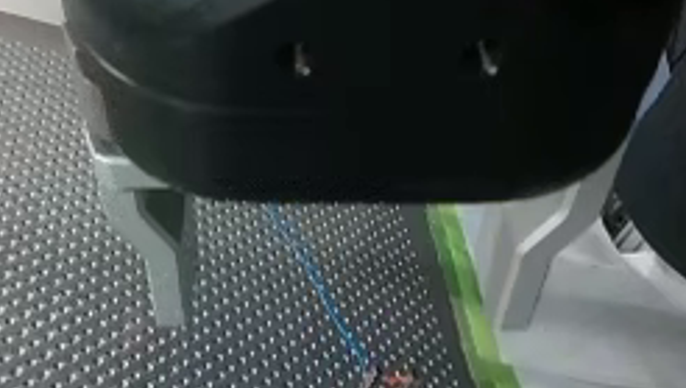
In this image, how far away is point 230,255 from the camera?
31.89 inches

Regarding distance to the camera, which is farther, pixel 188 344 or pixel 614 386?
pixel 614 386

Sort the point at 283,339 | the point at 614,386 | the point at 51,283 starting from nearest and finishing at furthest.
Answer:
the point at 51,283 < the point at 283,339 < the point at 614,386

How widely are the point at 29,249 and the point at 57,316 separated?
0.08 meters

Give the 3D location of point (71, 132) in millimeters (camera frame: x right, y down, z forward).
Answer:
(-280, -64, 866)

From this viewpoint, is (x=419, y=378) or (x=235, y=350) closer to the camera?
(x=235, y=350)

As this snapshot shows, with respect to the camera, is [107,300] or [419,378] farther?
[419,378]

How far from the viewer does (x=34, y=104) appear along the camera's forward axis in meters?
0.88

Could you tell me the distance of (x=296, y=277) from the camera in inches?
32.40

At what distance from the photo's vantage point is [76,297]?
2.276 feet

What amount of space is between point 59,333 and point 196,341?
4.48 inches

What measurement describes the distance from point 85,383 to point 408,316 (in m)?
0.34

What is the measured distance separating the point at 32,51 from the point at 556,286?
65.9cm

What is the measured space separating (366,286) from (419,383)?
124 mm

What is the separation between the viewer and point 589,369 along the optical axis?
35.05 inches

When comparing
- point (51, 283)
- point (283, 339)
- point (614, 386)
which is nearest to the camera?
point (51, 283)

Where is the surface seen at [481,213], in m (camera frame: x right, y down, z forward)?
(0.167, 0.025, 1.048)

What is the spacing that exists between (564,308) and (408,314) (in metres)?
0.22

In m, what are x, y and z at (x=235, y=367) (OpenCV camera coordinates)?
(-0.090, 0.146, 0.701)

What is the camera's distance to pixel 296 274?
0.82 m

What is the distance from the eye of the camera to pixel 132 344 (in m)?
0.68

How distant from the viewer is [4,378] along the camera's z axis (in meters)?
0.60

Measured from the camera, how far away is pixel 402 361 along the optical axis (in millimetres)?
783
